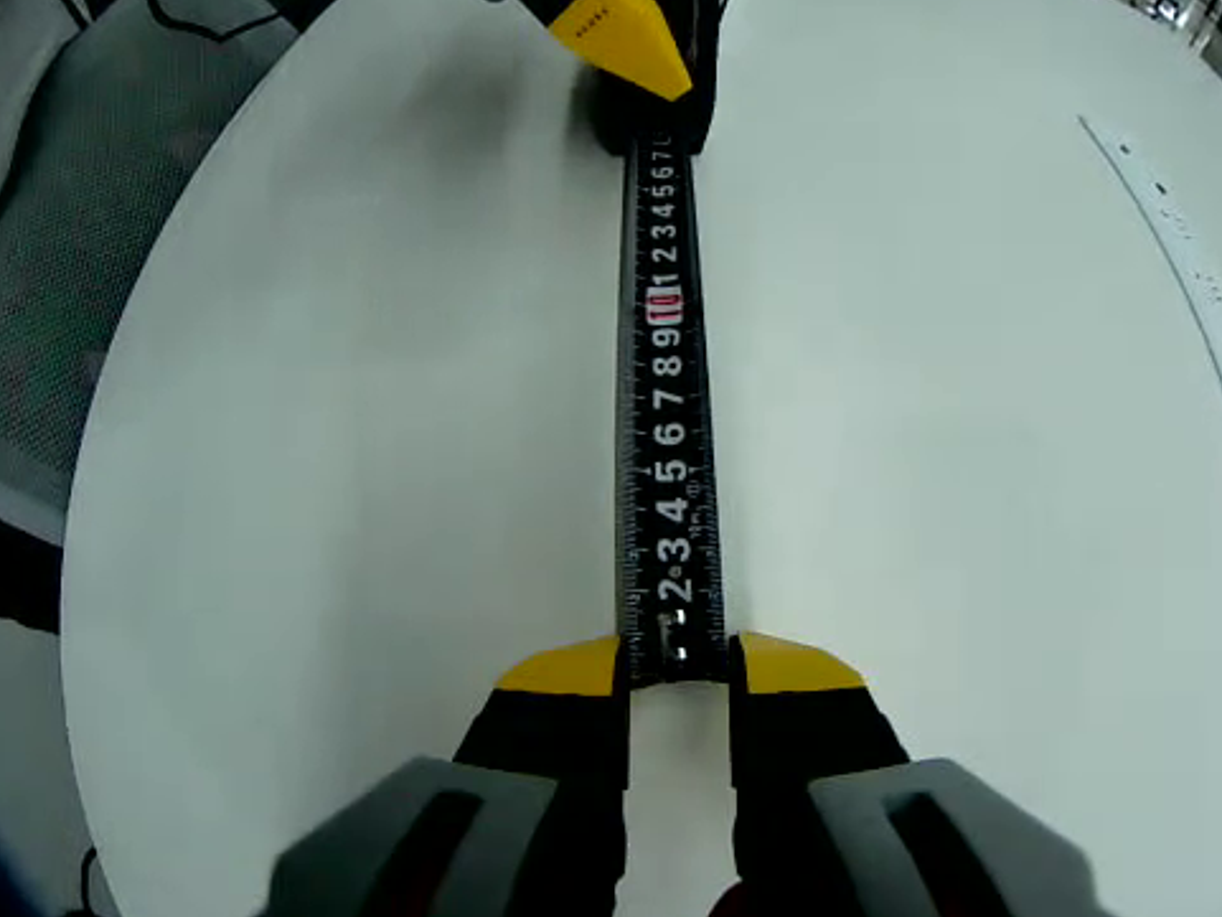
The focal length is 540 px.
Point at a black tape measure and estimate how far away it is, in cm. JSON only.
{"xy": [671, 608], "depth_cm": 11.6}
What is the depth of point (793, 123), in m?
0.217
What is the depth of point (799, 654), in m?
0.094
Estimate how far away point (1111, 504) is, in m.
0.144
